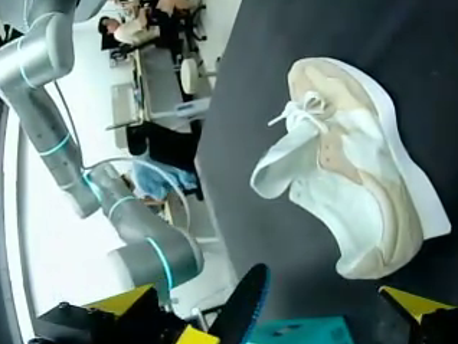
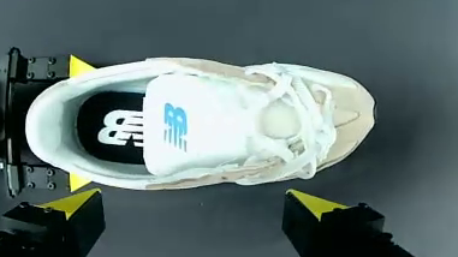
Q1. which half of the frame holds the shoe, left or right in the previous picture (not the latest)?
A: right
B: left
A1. A

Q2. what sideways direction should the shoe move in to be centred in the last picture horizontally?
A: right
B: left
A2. A

